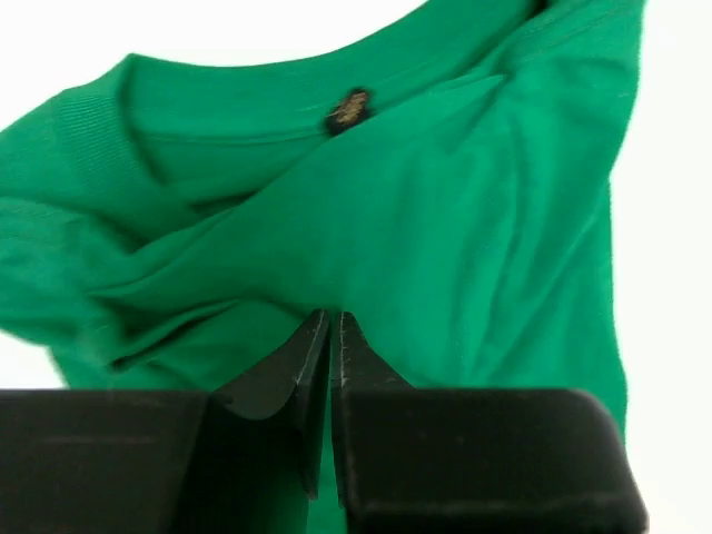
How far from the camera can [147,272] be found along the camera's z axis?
0.468 ft

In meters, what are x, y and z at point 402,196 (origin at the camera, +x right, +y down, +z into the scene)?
(0.019, -0.027, 0.155)

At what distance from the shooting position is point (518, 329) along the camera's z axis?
176 mm

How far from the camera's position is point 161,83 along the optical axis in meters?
0.14

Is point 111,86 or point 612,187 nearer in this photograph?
point 111,86

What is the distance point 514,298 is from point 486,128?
0.07 meters

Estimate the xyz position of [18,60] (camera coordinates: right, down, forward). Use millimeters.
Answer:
(-101, -65, 132)

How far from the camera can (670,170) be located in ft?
0.60

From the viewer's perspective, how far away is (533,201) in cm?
16.4

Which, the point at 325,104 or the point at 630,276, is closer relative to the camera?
the point at 325,104

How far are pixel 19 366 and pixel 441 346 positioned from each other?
0.505ft

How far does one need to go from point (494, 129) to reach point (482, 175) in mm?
17

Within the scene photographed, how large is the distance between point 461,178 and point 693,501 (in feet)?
0.78

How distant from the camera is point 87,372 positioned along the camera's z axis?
0.15m

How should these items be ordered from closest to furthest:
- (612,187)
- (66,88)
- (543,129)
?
(66,88), (543,129), (612,187)

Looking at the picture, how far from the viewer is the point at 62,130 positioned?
135mm

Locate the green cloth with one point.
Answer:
(478, 223)

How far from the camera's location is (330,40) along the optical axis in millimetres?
146
